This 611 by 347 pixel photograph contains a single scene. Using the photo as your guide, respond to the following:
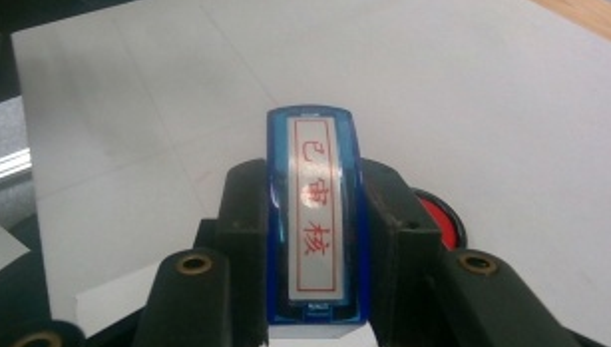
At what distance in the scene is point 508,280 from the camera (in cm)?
6.9

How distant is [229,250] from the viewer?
0.07 meters

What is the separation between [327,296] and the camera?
8.2cm

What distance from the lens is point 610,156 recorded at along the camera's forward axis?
0.32m

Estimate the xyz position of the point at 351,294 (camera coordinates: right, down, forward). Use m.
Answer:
(0.009, 0.023, 0.083)

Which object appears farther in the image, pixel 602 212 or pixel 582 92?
pixel 582 92

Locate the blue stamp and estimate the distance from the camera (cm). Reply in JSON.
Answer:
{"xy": [313, 206], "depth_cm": 8.5}

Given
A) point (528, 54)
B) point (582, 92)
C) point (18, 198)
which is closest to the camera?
point (582, 92)

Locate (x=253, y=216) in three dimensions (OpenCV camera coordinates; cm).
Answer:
(-0.9, 0.8, 7.8)

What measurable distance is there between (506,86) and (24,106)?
0.42m

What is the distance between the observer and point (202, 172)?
12.42 inches

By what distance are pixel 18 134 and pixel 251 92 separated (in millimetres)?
1261

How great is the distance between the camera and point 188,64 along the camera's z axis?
0.40 m

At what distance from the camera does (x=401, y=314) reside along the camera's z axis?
78 millimetres

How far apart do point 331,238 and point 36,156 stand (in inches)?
12.95

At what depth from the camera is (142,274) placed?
262mm

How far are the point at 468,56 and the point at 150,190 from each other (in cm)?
30.1

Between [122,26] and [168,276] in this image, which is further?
[122,26]
